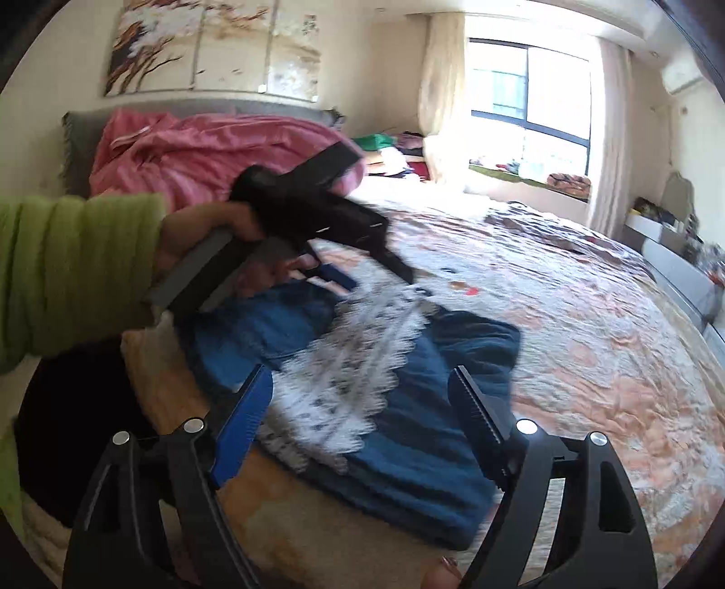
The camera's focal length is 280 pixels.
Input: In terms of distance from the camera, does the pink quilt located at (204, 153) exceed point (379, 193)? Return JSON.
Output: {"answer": false}
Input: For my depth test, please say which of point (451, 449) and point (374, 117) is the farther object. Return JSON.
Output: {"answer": "point (374, 117)"}
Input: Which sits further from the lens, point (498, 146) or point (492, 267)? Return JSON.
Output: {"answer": "point (498, 146)"}
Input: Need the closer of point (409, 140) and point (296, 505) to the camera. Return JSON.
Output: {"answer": "point (296, 505)"}
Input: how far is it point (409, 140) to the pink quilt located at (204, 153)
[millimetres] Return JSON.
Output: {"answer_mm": 2336}
